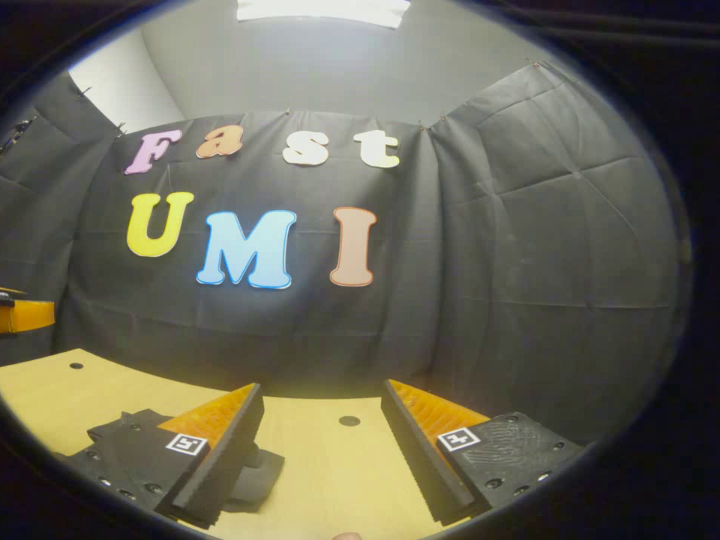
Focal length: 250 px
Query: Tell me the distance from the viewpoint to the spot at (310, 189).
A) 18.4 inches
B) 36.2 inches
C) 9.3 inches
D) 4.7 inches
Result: B
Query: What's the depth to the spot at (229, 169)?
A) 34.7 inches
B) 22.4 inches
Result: A
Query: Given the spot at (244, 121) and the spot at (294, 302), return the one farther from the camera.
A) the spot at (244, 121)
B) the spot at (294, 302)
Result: A
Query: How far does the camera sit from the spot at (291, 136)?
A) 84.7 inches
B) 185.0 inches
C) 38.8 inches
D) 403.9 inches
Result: C
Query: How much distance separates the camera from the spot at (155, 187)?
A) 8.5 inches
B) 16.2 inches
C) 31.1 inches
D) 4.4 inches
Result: C
